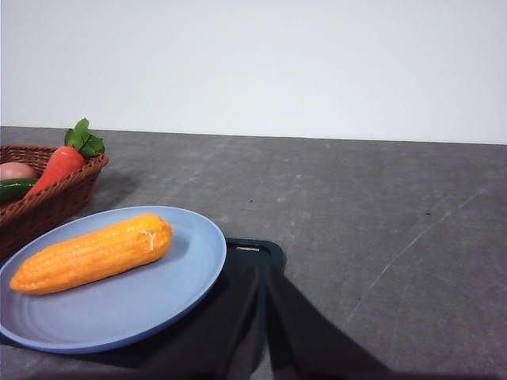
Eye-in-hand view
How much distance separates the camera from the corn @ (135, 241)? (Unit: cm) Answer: 33.3 centimetres
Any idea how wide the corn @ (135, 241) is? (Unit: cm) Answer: 4.3 centimetres
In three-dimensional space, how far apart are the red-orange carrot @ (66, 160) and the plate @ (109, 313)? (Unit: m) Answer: 0.226 metres
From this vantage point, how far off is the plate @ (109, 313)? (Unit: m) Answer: 0.301 metres
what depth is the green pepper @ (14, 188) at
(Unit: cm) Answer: 45.7 centimetres
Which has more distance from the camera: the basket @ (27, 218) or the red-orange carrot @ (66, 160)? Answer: the red-orange carrot
